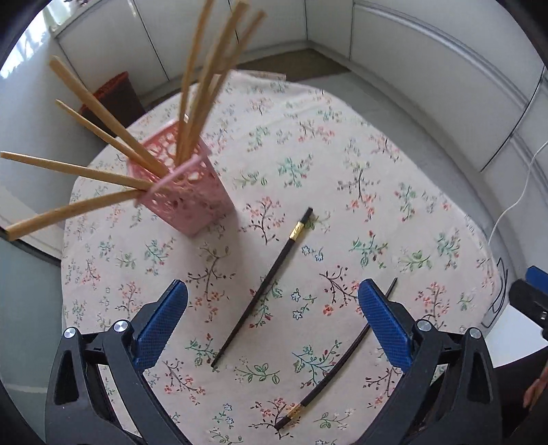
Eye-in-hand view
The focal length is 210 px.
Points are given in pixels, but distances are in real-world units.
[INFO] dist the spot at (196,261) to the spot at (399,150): 12 in
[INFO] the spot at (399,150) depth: 10 in
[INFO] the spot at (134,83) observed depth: 28 in
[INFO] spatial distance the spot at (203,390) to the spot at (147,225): 9 in
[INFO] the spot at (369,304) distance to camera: 4 in
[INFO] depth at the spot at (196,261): 9 in
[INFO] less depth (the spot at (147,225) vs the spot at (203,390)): the spot at (203,390)
